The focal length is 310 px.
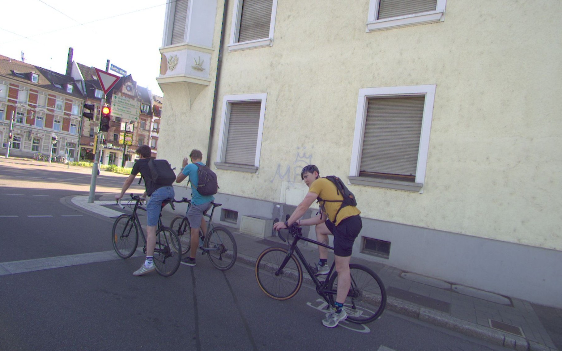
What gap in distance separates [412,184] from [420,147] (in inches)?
29.8

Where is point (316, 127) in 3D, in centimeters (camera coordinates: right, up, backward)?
(85, 112, -738)

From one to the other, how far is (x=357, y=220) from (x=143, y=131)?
6887cm

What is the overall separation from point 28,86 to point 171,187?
5860 centimetres

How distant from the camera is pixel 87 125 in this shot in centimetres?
5510

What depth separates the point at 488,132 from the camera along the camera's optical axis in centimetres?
566

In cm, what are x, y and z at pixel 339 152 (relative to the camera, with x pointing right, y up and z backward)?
(135, 50, -705)

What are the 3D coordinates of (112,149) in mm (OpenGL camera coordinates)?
(-32563, 4896, -58703)

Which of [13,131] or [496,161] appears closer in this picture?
[496,161]

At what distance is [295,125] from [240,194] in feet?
7.87

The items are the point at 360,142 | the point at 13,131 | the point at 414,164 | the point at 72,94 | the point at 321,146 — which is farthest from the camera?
the point at 72,94

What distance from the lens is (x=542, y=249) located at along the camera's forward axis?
509 centimetres

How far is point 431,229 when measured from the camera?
598 centimetres

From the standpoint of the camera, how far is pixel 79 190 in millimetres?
13597

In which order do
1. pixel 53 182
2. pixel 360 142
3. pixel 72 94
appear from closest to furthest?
pixel 360 142
pixel 53 182
pixel 72 94

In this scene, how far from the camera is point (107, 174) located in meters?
27.9

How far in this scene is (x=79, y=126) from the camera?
53.9m

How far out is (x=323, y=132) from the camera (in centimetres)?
728

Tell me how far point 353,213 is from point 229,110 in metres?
6.26

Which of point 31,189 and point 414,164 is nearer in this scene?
point 414,164

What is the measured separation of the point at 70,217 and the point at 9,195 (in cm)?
383

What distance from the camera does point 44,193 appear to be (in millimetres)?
11059

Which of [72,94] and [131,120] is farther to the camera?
[72,94]
